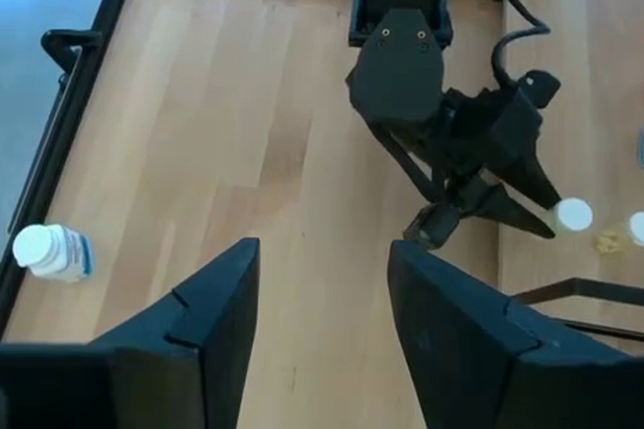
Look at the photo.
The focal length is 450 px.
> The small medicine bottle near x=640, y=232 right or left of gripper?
right
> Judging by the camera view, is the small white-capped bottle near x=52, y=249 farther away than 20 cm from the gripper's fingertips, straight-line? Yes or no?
yes
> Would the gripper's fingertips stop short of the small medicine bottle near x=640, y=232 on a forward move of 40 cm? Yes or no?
no
